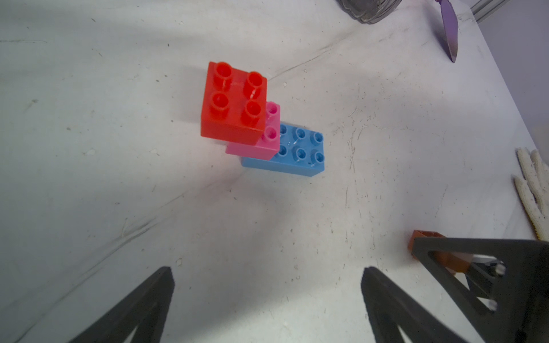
1. wrist view, fingers at the pink brick, up or down?
Options: up | down
up
2. find the forward offset of the pink brick from the fingertips along the gripper's pointing direction
Options: 2.6 cm | 4.8 cm
4.8 cm
